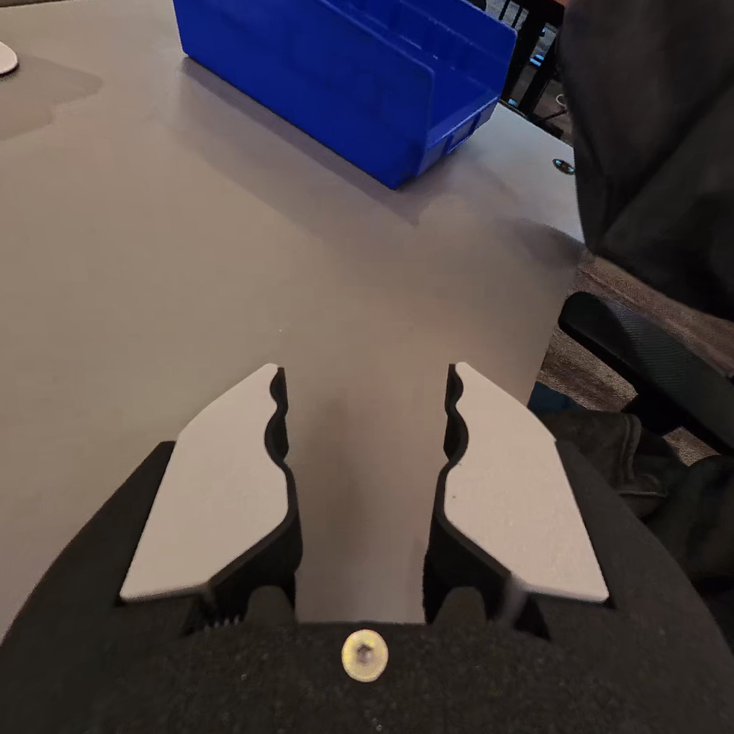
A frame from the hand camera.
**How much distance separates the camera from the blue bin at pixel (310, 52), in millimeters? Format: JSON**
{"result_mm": 339}

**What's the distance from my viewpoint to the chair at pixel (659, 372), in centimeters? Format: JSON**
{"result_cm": 38.4}

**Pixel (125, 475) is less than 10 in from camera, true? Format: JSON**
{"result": true}

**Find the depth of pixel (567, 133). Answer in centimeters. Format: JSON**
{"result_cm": 262.2}

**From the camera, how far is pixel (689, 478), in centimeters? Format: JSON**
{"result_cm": 28.4}

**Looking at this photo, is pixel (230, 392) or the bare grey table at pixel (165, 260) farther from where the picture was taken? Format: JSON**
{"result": "bare grey table at pixel (165, 260)"}

